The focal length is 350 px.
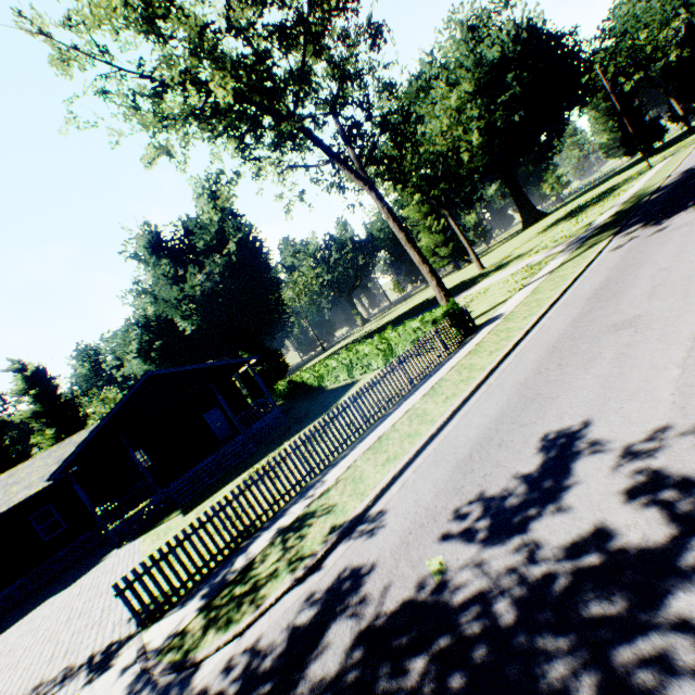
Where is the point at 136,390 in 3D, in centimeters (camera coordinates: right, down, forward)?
(-1106, 225, 1820)

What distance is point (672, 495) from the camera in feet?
12.2

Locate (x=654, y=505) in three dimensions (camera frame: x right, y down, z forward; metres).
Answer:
(3.30, 1.70, 3.74)

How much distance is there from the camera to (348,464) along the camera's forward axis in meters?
9.54

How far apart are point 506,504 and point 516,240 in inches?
2341

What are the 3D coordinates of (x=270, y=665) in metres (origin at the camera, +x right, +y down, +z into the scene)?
(-1.04, 4.33, 4.73)

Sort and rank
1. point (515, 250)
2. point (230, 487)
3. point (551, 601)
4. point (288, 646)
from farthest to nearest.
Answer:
point (515, 250), point (230, 487), point (288, 646), point (551, 601)

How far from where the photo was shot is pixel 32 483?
754 inches

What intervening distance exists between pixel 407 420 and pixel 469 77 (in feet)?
193

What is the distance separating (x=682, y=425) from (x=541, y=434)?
6.14 ft

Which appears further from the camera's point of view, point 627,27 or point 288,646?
point 627,27

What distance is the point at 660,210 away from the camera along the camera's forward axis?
54.5 ft

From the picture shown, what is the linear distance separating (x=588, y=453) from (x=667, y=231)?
12726mm

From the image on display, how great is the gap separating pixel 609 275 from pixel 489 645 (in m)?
12.7

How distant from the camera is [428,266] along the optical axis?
17781 mm

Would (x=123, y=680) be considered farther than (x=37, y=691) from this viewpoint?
No

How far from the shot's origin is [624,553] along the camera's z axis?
3.47 metres

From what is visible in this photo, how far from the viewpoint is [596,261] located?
1475 centimetres

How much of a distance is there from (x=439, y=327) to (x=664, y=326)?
26.1ft

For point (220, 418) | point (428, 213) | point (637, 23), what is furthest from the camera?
point (428, 213)

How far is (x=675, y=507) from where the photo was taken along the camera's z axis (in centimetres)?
359

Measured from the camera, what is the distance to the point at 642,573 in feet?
10.6

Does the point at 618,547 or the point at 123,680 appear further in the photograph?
the point at 123,680
